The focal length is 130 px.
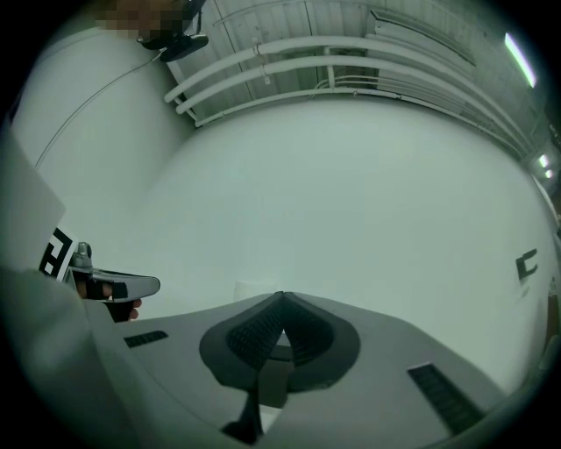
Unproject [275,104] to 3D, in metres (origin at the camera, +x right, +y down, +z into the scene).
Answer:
(-0.058, -1.145, 1.016)

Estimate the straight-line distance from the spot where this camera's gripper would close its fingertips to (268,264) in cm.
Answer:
22.0

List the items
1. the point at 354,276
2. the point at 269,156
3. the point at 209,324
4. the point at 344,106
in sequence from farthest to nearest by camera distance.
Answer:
the point at 344,106, the point at 269,156, the point at 354,276, the point at 209,324

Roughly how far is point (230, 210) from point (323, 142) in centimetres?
49.1

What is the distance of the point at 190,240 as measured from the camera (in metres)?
0.420

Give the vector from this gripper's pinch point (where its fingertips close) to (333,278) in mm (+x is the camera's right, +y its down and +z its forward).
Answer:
(122, 68, 166)

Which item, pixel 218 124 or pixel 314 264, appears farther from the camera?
pixel 218 124

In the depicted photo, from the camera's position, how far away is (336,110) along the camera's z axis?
2.386ft

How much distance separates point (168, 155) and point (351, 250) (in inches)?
67.50

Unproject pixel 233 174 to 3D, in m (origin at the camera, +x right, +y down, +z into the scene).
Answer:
(-0.210, -0.220, 0.541)

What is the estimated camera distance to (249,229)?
381mm

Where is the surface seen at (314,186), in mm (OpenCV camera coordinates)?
(103, -120, 404)

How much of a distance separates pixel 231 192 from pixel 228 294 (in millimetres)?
353

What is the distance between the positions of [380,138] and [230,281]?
84.8cm

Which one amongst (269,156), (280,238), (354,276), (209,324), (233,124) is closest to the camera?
(209,324)

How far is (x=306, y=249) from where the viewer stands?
12.50 inches

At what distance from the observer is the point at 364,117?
2.019 ft

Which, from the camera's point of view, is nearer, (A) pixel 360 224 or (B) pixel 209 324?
(B) pixel 209 324

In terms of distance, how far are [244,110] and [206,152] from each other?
2.442ft

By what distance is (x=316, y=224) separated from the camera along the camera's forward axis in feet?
1.119

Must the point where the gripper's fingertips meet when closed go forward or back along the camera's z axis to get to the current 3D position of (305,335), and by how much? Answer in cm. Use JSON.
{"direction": "back", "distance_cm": 3.4}

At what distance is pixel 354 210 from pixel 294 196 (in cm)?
18.0

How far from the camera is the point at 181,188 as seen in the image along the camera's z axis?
0.618 m

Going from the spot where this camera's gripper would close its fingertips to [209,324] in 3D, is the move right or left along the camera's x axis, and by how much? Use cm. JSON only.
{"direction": "left", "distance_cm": 3.1}

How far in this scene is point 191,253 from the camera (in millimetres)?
392

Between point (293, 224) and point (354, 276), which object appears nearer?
point (354, 276)

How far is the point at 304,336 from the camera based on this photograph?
7.4 centimetres
